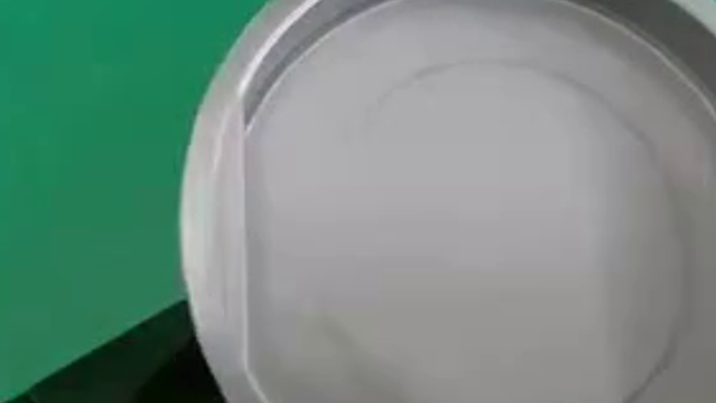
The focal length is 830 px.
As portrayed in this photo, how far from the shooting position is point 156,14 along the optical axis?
0.157 metres

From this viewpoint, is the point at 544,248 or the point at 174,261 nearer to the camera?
the point at 544,248

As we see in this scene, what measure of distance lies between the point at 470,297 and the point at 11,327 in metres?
0.085

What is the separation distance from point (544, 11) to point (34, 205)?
0.307 ft

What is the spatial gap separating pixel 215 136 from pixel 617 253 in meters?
0.044

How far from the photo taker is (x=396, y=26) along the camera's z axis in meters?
0.096

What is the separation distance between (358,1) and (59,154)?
3.00 inches

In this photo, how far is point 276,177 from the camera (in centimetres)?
9.2

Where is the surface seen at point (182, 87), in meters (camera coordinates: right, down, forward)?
(-0.031, -0.020, 0.153)

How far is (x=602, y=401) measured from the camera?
0.086 m

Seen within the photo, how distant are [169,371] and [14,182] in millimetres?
75

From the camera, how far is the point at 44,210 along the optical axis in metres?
0.146

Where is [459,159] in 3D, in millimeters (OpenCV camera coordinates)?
(11, -5, 93)

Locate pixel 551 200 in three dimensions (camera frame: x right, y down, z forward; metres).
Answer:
(0.021, 0.000, 0.092)

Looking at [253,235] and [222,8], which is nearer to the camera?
[253,235]

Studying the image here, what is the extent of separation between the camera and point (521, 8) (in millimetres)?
96

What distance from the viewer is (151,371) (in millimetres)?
84

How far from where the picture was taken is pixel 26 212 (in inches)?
5.72

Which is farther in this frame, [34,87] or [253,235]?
[34,87]

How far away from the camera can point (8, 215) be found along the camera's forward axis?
145mm

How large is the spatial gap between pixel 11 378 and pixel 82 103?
48 mm
